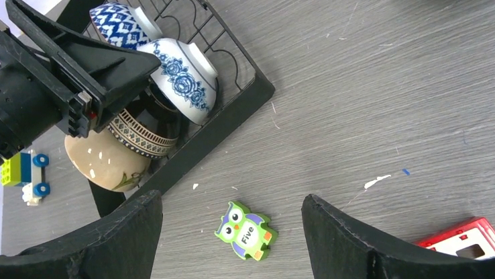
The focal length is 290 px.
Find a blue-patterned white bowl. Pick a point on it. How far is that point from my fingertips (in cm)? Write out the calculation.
Where the fingertips would meet: at (231, 200), depth ~ 14.9 cm
Blue-patterned white bowl: at (184, 77), depth ~ 31.3 cm
Ahead = object depth - fingertip depth = 31.3 - 14.9 = 16.4 cm
Right of the fingertips ~ -5.4 cm
Down from the fingertips ~ -11.2 cm
Total distance = sqrt(ahead**2 + right**2 + down**2) = sqrt(16.4**2 + (-5.4)**2 + (-11.2)**2) = 20.6 cm
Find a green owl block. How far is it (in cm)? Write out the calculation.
Location: (243, 231)
Edges: (221, 220), (269, 245)
Size in pixels = sqrt((269 - 221)**2 + (245 - 220)**2) = 54 px
Actual size ~ 6.7 cm
Depth = focal length * actual size / size in pixels = 290 * 6.7 / 54 = 36.0 cm
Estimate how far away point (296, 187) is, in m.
0.34
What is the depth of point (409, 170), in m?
0.28
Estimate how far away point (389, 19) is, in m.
0.31
